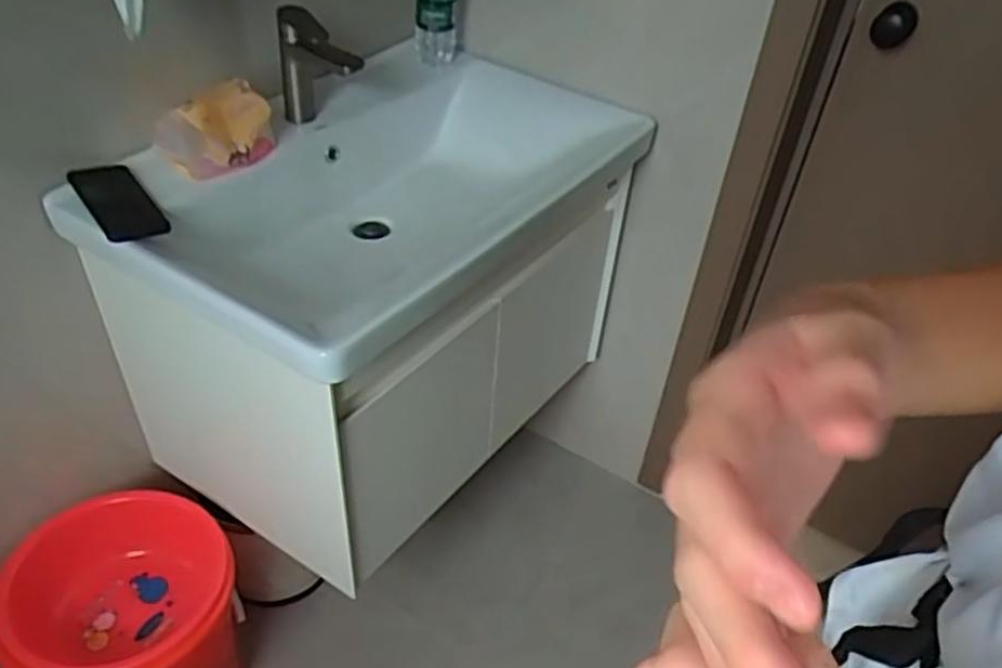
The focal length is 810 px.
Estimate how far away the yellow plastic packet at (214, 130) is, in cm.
106.7
